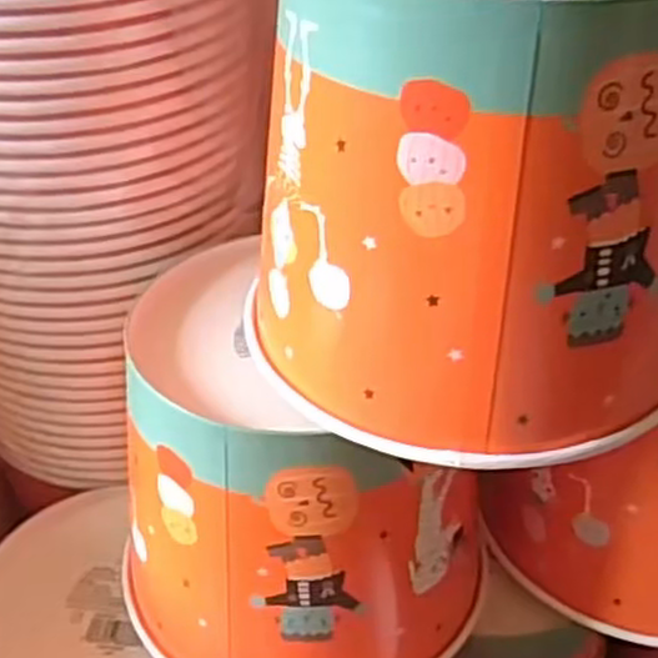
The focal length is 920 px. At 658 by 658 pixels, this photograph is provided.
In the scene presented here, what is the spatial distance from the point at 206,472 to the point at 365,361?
0.072 m

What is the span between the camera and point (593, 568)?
0.383 metres

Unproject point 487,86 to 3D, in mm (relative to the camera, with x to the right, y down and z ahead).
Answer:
(39, -59, 225)

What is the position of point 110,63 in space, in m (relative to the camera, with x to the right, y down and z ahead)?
(-0.082, -0.099, 0.347)

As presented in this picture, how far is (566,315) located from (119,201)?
20.4 centimetres

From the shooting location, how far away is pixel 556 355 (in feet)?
0.867

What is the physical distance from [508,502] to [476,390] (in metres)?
0.160

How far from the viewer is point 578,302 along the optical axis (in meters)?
0.258

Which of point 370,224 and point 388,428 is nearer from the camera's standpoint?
point 370,224

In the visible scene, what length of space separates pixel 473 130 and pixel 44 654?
0.292 metres

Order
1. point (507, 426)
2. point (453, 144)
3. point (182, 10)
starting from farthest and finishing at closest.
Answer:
point (182, 10) > point (507, 426) > point (453, 144)

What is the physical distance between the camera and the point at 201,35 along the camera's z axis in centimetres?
36.0

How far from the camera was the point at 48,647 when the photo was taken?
1.291 ft

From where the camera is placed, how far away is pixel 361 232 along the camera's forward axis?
0.260 meters

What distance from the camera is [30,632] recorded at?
39.9cm

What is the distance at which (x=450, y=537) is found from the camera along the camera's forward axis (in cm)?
35.4

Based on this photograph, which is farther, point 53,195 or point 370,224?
point 53,195

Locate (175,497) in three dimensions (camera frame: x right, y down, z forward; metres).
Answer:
(-0.055, 0.061, 0.329)

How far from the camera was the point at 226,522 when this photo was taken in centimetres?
31.9

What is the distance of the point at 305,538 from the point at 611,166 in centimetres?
16.2

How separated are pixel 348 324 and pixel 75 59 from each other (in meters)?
0.153

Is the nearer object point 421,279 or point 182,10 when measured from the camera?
point 421,279

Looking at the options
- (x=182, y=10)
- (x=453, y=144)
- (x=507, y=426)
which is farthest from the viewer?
(x=182, y=10)
